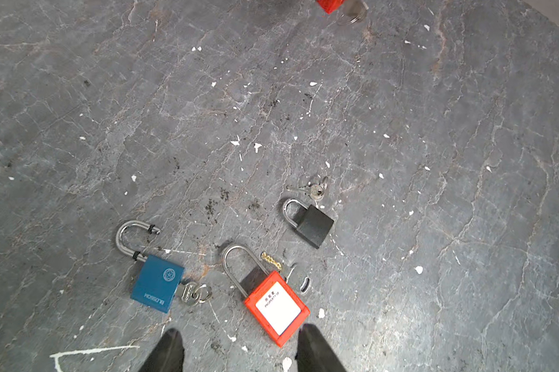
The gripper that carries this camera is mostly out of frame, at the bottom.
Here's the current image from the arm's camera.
What advance is still needed to bring the fingertips level with the small black padlock located at (315, 223)? In inches, please. Tell me briefly.
Answer: About 7 inches along the axis.
How far are the tips of the gripper jaws from the blue padlock located at (161, 274)? In inches, please. Tell me briefly.
Answer: Around 7 inches, I'd say.
Which way is the short red padlock located at (274, 305) from the gripper, left or right? Tell me briefly.
Answer: Right!
